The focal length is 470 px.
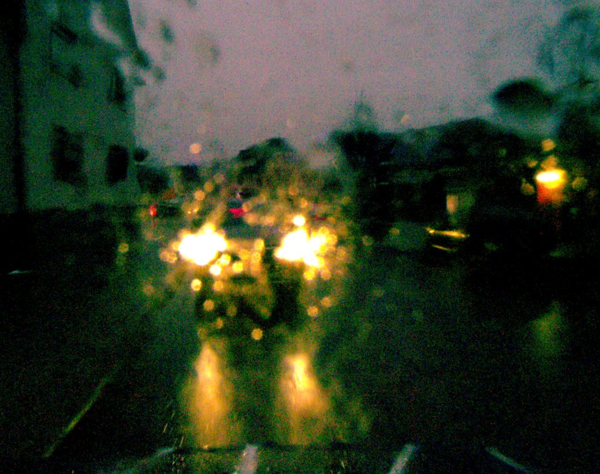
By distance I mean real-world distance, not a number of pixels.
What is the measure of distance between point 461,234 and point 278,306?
22.8ft

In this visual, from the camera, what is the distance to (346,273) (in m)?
11.3

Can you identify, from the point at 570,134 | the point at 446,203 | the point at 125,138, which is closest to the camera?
the point at 570,134

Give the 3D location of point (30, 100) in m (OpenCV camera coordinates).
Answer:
(-6.28, -3.14, 10.08)

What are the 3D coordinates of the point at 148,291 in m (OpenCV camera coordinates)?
(-2.99, 1.06, 8.94)

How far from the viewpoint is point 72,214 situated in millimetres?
12243

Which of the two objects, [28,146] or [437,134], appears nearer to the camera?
[28,146]

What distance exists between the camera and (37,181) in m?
10.5

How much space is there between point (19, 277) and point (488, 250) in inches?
421

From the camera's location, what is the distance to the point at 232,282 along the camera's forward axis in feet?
23.0

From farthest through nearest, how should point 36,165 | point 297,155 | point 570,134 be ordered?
1. point 297,155
2. point 36,165
3. point 570,134

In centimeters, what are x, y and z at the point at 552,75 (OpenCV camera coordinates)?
(475, -309, 937)

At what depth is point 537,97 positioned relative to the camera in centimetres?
1029

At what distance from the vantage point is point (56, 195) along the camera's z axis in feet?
37.5

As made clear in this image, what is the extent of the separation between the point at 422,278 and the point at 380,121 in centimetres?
1370

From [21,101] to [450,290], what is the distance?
9.94 meters

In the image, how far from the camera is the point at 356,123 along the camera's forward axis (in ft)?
75.7

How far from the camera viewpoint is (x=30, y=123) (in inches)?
398

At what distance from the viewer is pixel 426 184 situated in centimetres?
4564

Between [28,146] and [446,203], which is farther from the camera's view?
[446,203]

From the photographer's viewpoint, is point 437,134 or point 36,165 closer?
point 36,165

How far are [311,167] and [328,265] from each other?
221 feet

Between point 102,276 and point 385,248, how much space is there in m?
10.4
